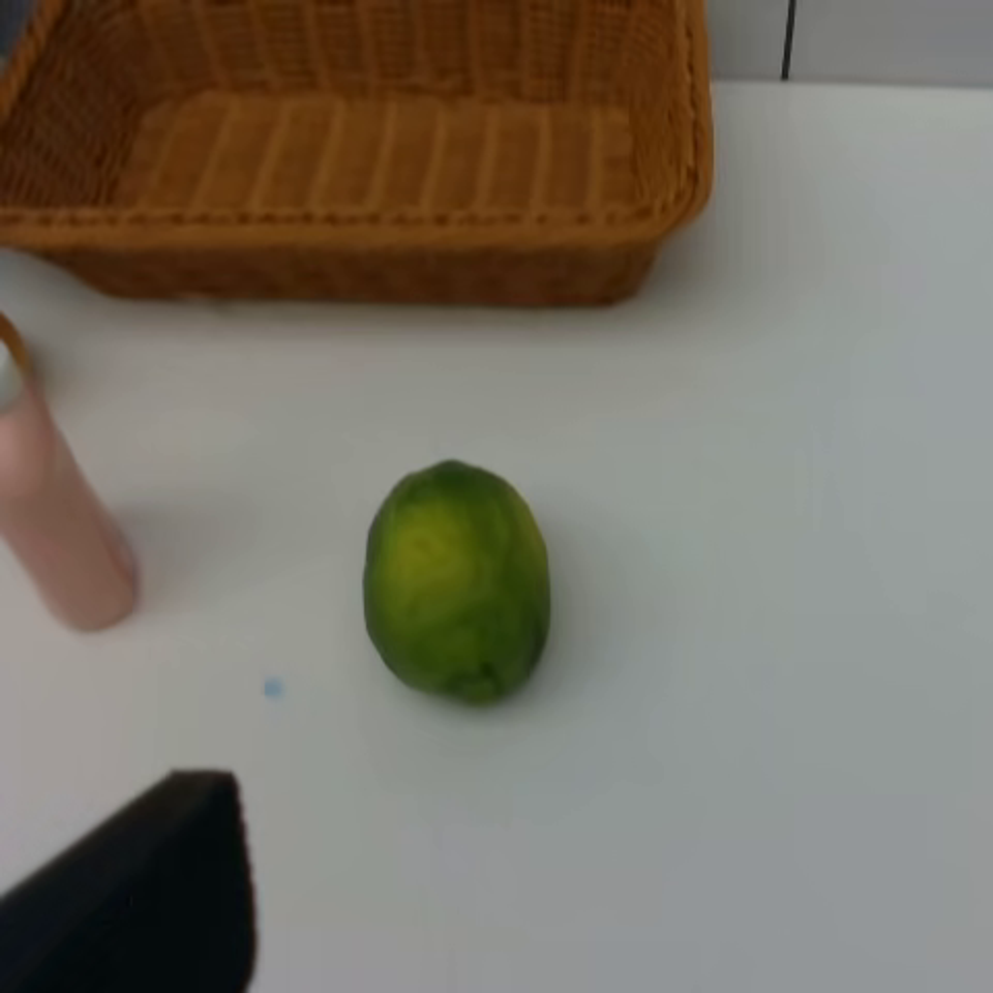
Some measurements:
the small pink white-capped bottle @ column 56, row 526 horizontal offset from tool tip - 0.179 m to the left
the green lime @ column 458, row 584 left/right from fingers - 0.057 m to the left
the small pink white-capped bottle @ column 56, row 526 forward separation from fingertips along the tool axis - 0.258 m
